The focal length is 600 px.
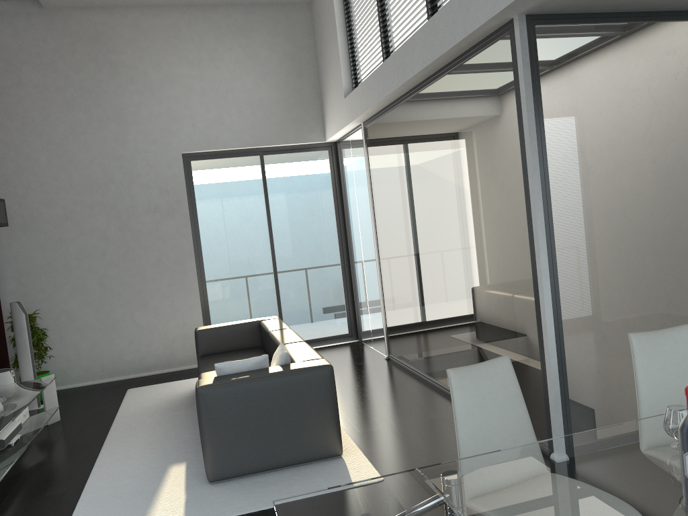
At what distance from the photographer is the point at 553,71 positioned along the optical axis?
3.57 meters

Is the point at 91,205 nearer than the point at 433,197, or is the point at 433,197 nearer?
the point at 433,197

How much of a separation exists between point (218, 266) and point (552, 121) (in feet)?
16.7

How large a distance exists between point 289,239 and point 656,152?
497 centimetres

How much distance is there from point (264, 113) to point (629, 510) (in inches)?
268

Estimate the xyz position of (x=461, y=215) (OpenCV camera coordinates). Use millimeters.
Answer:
(897, -327, 4561)

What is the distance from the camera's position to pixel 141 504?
12.1 feet

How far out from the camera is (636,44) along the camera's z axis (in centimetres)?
371

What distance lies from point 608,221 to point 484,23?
4.70 feet

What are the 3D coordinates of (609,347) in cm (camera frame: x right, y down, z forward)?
(166, 56, 372)

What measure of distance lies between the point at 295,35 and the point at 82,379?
16.6 ft

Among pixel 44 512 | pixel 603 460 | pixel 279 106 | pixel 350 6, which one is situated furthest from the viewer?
pixel 279 106

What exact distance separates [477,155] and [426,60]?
2.83 feet

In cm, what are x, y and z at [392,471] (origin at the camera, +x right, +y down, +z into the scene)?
(31, 136, 379)

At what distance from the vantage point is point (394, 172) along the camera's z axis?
5.90 metres

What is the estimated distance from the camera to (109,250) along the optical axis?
23.8 ft

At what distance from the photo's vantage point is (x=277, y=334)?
538 cm

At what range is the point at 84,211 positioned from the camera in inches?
282

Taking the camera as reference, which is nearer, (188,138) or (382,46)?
(382,46)

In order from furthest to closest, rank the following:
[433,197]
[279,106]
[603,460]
[279,106]
[433,197]
[603,460]

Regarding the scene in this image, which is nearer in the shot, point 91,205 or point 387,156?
point 387,156

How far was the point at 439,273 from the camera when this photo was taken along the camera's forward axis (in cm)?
512

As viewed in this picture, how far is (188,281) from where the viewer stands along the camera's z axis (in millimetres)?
7486
